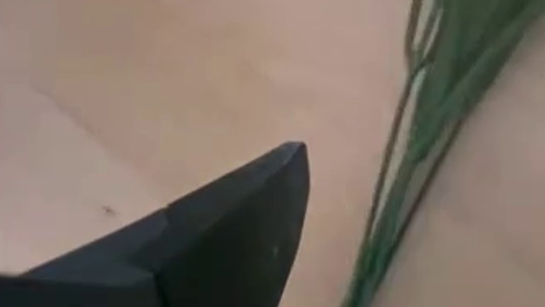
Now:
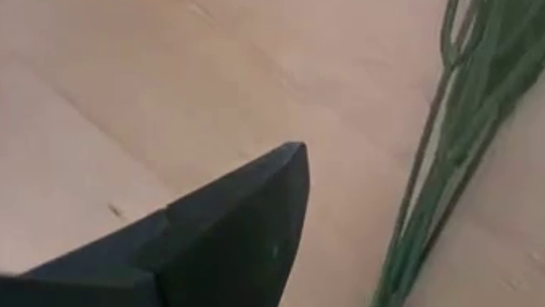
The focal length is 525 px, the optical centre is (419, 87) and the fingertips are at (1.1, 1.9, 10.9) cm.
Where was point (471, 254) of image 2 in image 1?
[443, 243]
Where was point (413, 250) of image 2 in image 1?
[385, 240]
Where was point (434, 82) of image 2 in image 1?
[400, 83]
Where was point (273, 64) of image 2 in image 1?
[253, 71]
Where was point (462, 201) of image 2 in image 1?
[430, 194]
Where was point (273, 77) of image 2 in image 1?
[253, 83]
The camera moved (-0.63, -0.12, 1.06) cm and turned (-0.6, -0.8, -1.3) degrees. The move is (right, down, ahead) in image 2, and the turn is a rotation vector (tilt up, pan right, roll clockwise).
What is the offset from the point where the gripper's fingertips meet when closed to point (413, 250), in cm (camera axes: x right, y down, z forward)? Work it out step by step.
Match in image 1: (385, 240)
Lens distortion: small
Corrected for the turn = (385, 240) rotated by (0.6, 0.8, 1.3) degrees = (389, 233)
Disparity in x = 389 - 413 = -24 px
Pixels from centre = 389 - 419 = -30 px
Depth = (focal length * move right - pixels from centre * move ahead) / disparity = (525 * (-0.63) - (-30) * 1.06) / (-24) = (-330.75 - (-31.8)) / (-24) = -298.95 / (-24) = 12.5 cm
Right of the camera = (x - centre x) * depth / focal length = (413 - 419) * 12.5 / 525 = -0.1 cm
Down from the camera = (y - centre y) * depth / focal length = (250 - 87) * 12.5 / 525 = 3.9 cm
Offset = (right, down, depth) - fingertips = (-0.1, 3.9, 12.5) - (1.1, 1.9, 10.9) = (-1.2, 2.0, 1.6) cm
Between the fingers? no
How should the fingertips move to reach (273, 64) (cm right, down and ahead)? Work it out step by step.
Match in image 1: (253, 71)
Lens distortion: small
Corrected for the turn = (253, 71) rotated by (0.6, 0.8, 1.3) degrees = (261, 62)
Disparity in x = 261 - 273 = -12 px
Pixels from centre = 261 - 419 = -158 px
Depth = (focal length * move right - pixels from centre * move ahead) / disparity = (525 * (-0.63) - (-158) * 1.06) / (-12) = (-330.75 - (-167.48)) / (-12) = -163.27 / (-12) = 13.6 cm
Right of the camera = (x - centre x) * depth / focal length = (273 - 419) * 13.6 / 525 = -3.8 cm
Down from the camera = (y - centre y) * depth / focal length = (64 - 87) * 13.6 / 525 = -0.6 cm
Offset = (right, down, depth) - fingertips = (-3.8, -0.6, 13.6) - (1.1, 1.9, 10.9) = (-4.9, -2.5, 2.7) cm
Between the fingers? no
